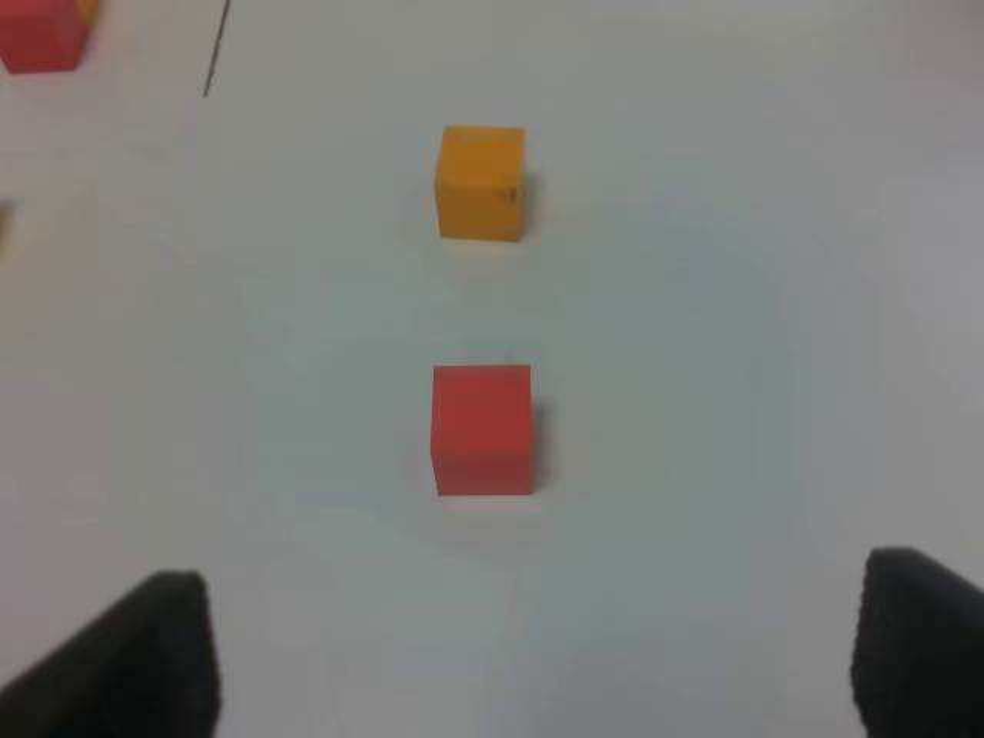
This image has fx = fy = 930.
Q1. If the gripper moves 7 in forward, will its fingertips overshoot the red cube at 483,403? Reply YES or NO.
A1. NO

Q2. Considering only straight-line distance, is the orange block at 480,165 within 20 in of the gripper's fingertips? Reply YES or NO.
A2. YES

Q3. Which direction in the image, down or up, should the red cube at 483,403 be moved toward the orange block at 480,165?
A3. up

